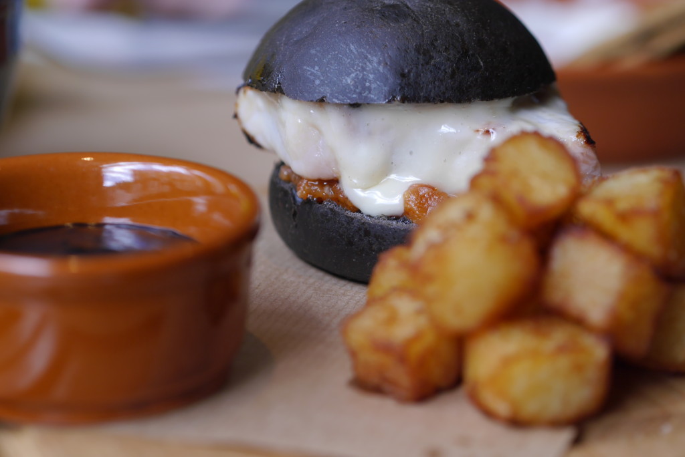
the melted white cheese at (401,141) longest visible dimension (inches)	3.8
grip width for the fried potato cube at (536,371) (inches)	1.3
lens-to-bottom black bun at (333,232) distance (inches)	14.2
lens-to-fried potato cube at (536,371) distance (inches)	10.8
measured distance the bottom black bun at (333,232) to the fried potato cube at (536,371) (inches)	4.1
